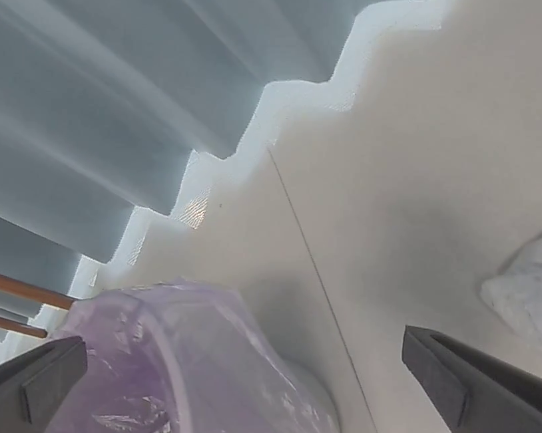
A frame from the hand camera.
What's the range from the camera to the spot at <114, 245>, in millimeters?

692 millimeters

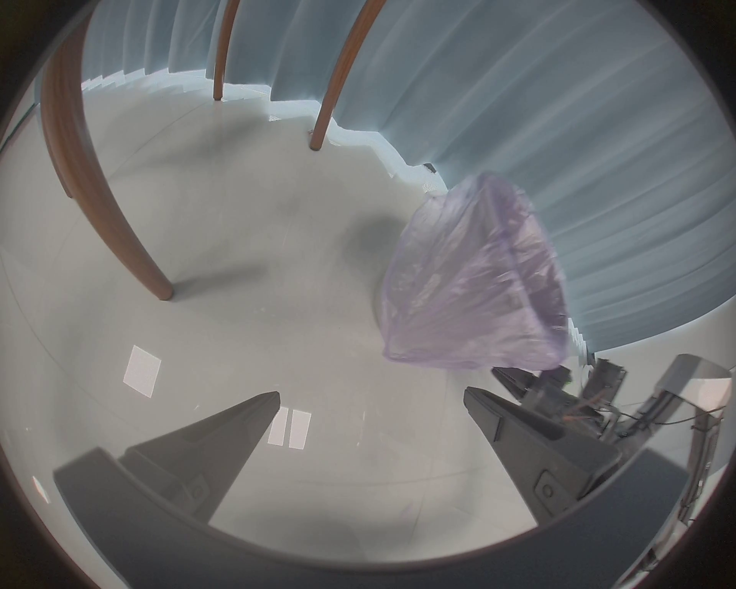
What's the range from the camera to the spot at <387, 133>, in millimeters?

477 millimeters

